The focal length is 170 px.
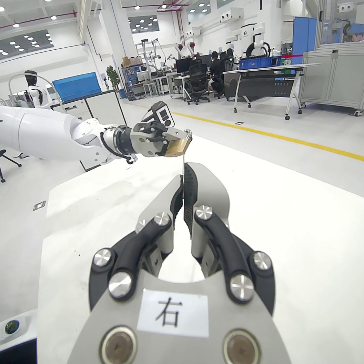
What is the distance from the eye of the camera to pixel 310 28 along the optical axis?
527.8 cm

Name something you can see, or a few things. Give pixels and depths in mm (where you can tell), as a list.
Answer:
- table (296,224): 295 mm
- key (183,169)
- blue bin (257,62): 2604 mm
- lock (177,147): 313 mm

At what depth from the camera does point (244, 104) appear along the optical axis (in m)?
3.751

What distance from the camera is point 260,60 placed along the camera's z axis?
252.9 cm

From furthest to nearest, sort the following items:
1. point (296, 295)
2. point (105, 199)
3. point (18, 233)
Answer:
point (18, 233) > point (105, 199) > point (296, 295)

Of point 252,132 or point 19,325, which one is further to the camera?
point 252,132

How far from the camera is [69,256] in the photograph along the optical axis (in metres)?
0.335

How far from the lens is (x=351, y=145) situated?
1693 millimetres

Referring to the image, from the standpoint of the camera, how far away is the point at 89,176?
61.8 cm

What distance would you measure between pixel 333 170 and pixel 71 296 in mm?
1979

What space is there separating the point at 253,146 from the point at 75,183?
2.054 m

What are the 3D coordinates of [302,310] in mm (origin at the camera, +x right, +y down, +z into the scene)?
(150, 159, 199)

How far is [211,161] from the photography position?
0.518 meters

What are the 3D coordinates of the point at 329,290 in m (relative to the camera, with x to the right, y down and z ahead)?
(0.193, 0.143, 0.208)

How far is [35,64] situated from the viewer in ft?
15.323

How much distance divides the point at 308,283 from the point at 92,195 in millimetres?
552

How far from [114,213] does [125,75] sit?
678.7cm

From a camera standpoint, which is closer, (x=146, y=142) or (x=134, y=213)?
(x=146, y=142)
